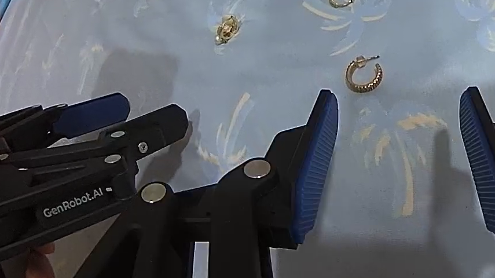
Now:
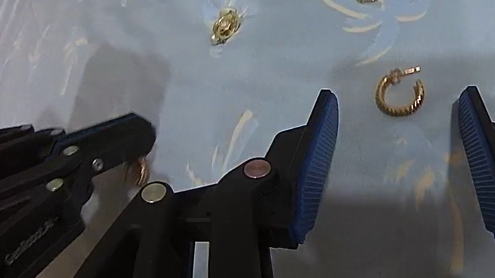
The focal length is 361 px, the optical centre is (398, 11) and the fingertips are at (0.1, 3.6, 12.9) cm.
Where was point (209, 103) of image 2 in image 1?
[215, 91]
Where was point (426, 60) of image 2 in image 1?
[384, 50]
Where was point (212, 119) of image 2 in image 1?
[218, 107]
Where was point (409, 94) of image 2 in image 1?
[370, 74]
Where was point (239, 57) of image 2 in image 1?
[239, 54]
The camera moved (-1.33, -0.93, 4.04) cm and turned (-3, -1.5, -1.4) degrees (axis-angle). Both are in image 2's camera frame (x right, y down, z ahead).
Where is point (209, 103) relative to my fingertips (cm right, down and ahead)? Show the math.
Same point in image 1: (215, 91)
Lens distortion: large, but it has little effect on this depth
With the camera's turn undone = (215, 91) rotated by (3, 1.5, 1.4) degrees = (227, 66)
Parallax in y = 66 - 103 = -37 px
Pixels from centre = 66 - 11 = 55 px
Depth = (focal length * move down - pixels from centre * move ahead) / parallax = (361 * (-0.93) - 55 * 4.04) / (-37) = (-335.73 - 222.2) / (-37) = -557.93 / (-37) = 15.1 cm
Right of the camera ≈ -9.0 cm
Down from the camera ≈ 4.4 cm
Offset = (right, down, depth) - fingertips = (-9.0, 4.4, 15.1) - (0.1, 3.6, 12.9) = (-9.1, 0.8, 2.2) cm
Is that point where the fingertips would close? no
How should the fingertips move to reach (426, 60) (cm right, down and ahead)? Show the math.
Same point in image 1: (384, 50)
Lens distortion: small
With the camera's turn undone = (384, 50) rotated by (3, 1.5, 1.4) degrees = (393, 31)
Parallax in x = 393 - 426 = -33 px
Pixels from centre = 393 - 398 = -5 px
Depth = (focal length * move right - pixels from centre * move ahead) / parallax = (361 * (-1.33) - (-5) * 4.04) / (-33) = (-480.13 - (-20.2)) / (-33) = -459.93 / (-33) = 13.9 cm
Right of the camera = (x - centre x) * depth / focal length = (426 - 398) * 13.9 / 361 = 1.1 cm
Down from the camera = (y - centre y) * depth / focal length = (60 - 11) * 13.9 / 361 = 1.9 cm
Offset = (right, down, depth) - fingertips = (1.1, 1.9, 13.9) - (0.1, 3.6, 12.9) = (1.0, -1.7, 1.0) cm
Is that point where the fingertips would close? maybe
